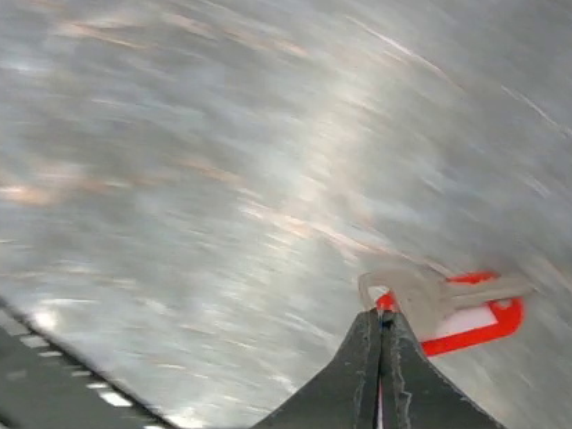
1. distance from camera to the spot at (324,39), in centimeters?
It's about 19.3 centimeters away.
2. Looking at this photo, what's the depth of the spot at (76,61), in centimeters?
I'd estimate 23.1 centimeters.
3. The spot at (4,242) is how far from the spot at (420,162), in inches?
I get 6.6 inches.
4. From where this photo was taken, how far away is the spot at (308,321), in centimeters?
Somewhere near 20.5 centimeters.
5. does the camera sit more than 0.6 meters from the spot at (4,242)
Nope.
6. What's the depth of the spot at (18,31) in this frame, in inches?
Looks like 9.5 inches.
